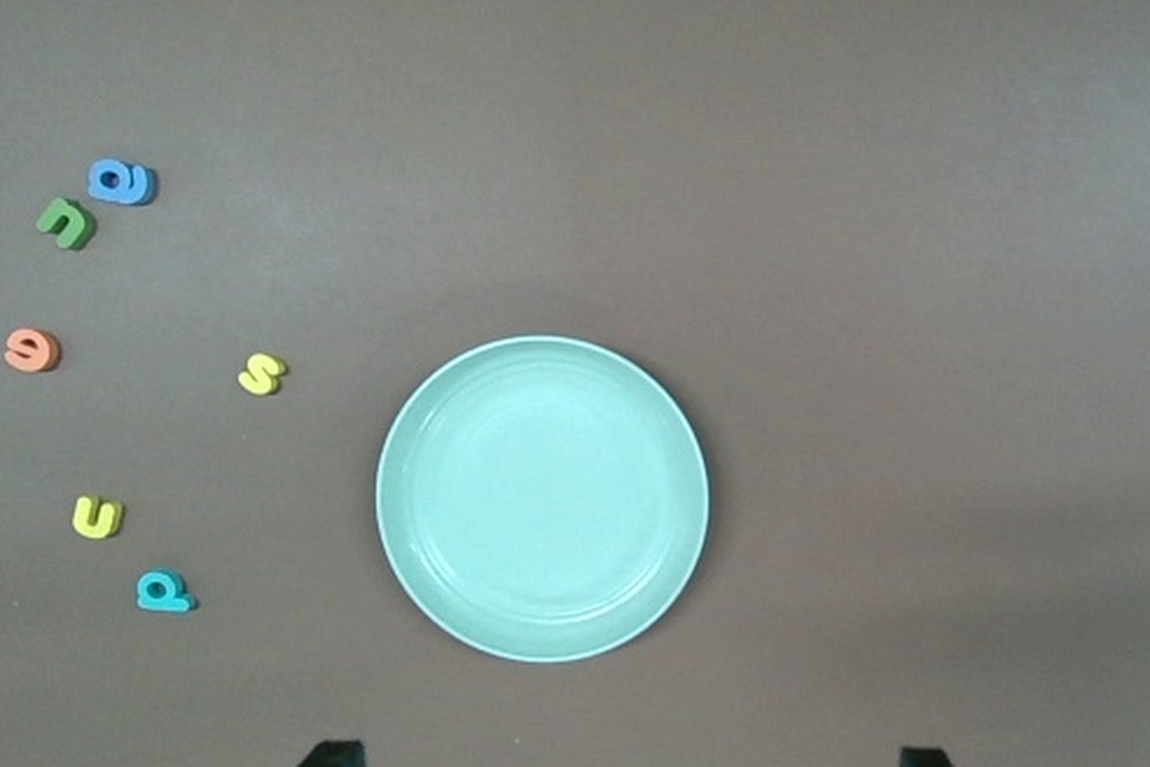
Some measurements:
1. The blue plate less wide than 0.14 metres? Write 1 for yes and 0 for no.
0
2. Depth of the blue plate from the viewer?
Roughly 0.560 metres.
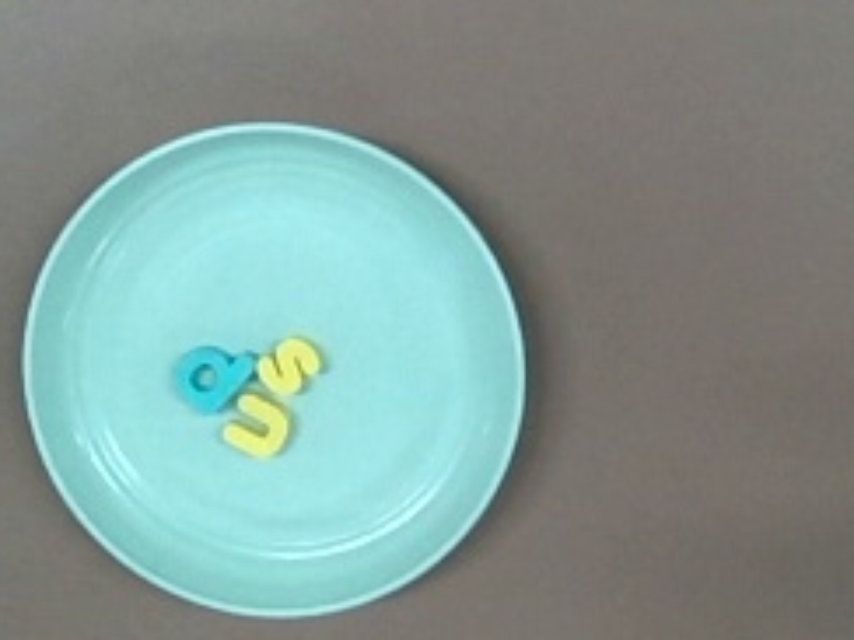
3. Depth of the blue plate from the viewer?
Roughly 0.546 metres.
